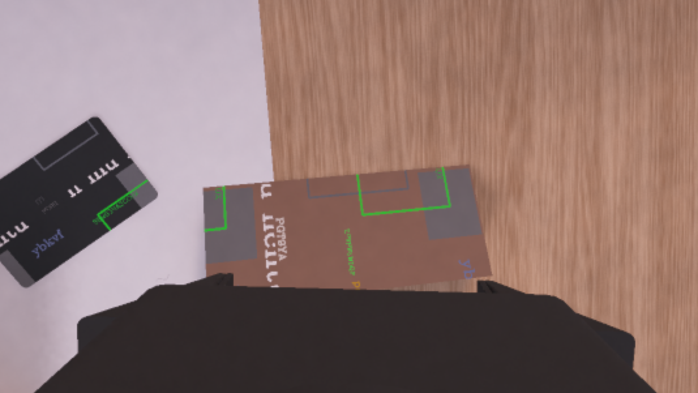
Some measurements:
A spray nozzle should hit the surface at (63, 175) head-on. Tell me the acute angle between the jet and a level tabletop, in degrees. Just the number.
90
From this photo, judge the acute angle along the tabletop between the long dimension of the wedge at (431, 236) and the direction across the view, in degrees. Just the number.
4
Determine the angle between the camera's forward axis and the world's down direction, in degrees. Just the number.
12
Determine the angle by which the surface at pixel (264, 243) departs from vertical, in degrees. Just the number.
66
